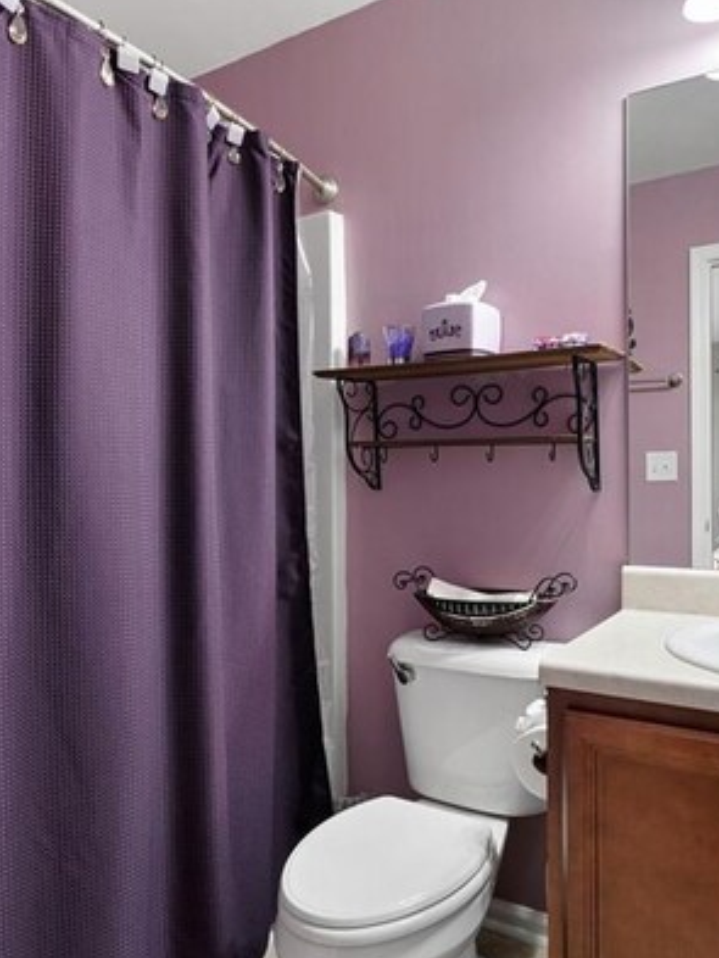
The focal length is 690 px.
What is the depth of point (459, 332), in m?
1.69
